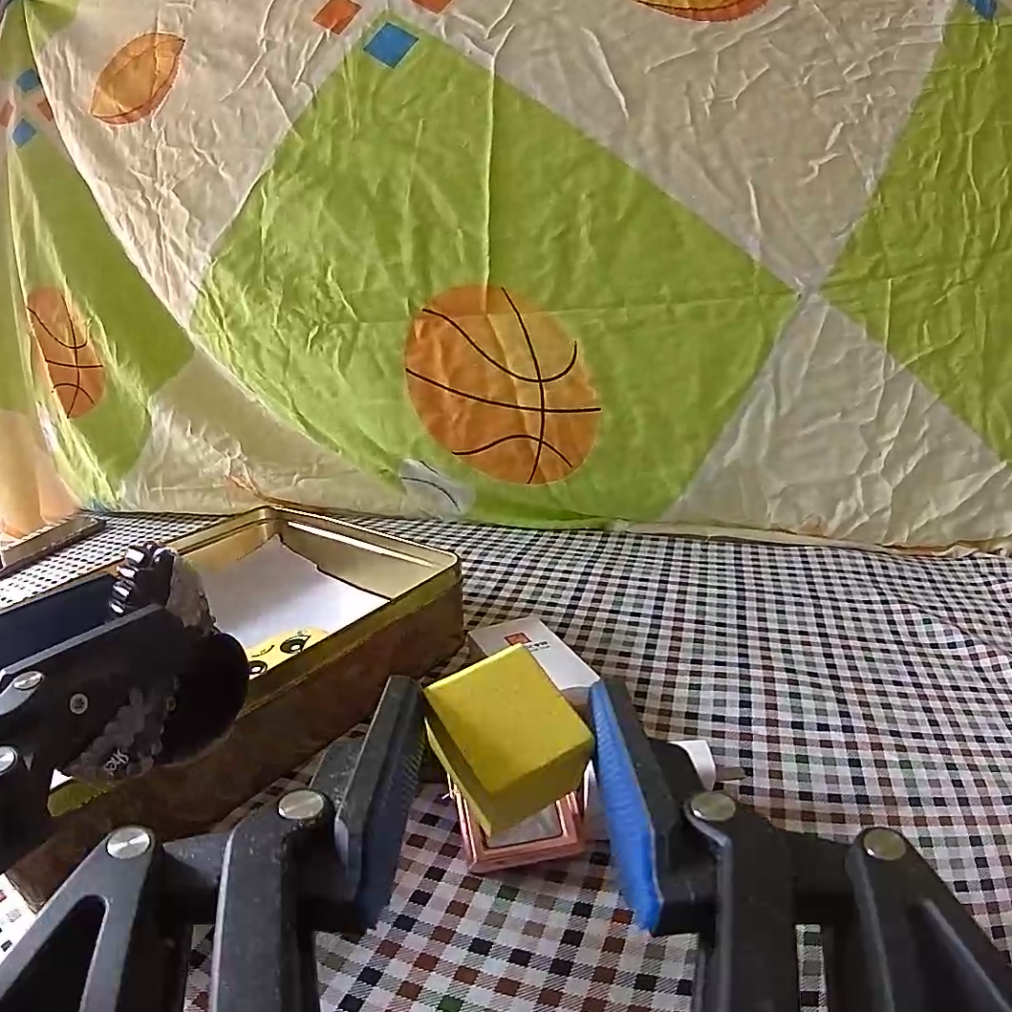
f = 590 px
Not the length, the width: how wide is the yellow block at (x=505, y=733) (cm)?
2.7 cm

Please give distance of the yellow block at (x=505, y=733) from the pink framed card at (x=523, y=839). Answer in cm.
9.8 cm

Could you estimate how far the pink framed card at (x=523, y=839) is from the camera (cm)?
18.2 cm

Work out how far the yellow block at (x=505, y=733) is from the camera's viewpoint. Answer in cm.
10.9 cm

